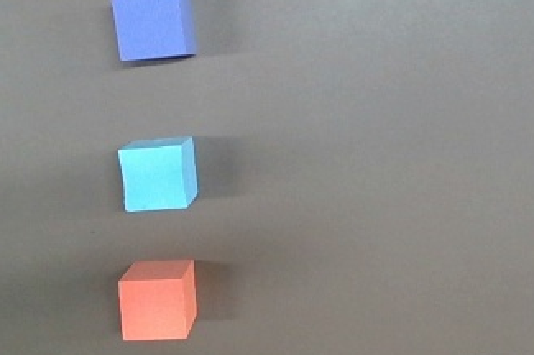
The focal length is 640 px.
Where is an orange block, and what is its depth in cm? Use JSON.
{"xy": [156, 288], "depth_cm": 59.9}
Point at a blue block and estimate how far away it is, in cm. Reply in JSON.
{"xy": [160, 181], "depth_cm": 57.9}
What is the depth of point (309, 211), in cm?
65.0
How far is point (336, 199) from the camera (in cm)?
64.8
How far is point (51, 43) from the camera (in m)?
0.620
